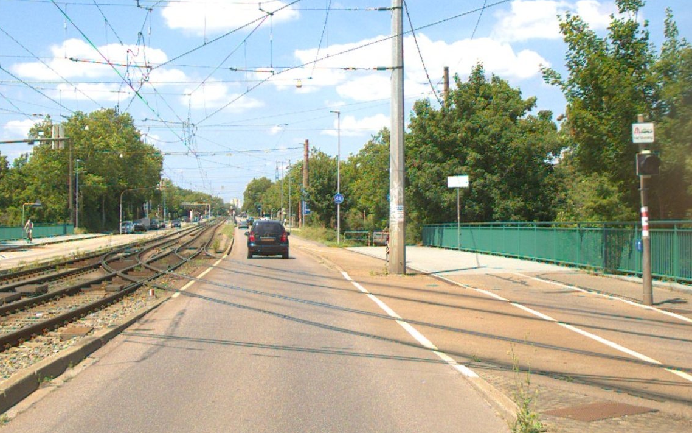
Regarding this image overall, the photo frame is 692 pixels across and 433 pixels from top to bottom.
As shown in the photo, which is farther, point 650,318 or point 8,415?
point 650,318

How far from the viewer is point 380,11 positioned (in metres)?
28.6

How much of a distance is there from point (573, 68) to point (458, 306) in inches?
430

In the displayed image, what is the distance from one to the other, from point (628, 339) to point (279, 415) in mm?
6814

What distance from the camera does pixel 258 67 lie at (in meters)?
27.3

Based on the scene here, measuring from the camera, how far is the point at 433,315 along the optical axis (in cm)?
1620

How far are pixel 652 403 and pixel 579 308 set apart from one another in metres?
9.40

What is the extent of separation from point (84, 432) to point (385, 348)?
555cm

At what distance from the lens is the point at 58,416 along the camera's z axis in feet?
24.9

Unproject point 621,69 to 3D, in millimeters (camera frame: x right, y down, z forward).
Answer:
(6945, -3522, 25132)

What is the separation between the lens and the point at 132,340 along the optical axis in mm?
12610

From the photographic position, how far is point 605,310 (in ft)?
56.5

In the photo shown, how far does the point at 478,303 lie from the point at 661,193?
32.4 feet

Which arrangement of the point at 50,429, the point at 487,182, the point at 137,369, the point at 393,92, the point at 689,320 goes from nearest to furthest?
the point at 50,429, the point at 137,369, the point at 689,320, the point at 393,92, the point at 487,182

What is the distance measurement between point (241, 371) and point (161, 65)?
17.7 meters

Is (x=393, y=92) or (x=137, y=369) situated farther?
(x=393, y=92)

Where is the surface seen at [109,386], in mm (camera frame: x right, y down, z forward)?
(-2190, 1498, 9021)

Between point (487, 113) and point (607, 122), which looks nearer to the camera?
point (607, 122)

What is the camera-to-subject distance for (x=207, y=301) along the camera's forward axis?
18732 millimetres

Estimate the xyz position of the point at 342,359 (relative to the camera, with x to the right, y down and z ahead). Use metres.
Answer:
(-0.04, 1.56, 11.34)

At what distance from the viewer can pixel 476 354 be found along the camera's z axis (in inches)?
454

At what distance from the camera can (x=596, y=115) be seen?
2501cm

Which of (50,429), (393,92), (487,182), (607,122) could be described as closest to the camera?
(50,429)
